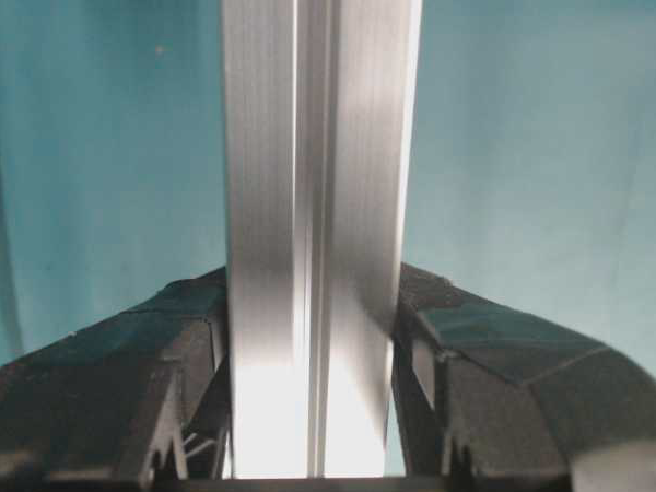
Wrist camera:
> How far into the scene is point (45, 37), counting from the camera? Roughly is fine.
Approx. 0.35 m.
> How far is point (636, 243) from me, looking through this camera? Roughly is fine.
Approx. 0.39 m.
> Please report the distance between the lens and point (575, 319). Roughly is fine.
Approx. 0.41 m.
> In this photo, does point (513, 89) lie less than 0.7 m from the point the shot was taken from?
Yep.
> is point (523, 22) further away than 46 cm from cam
Nope.
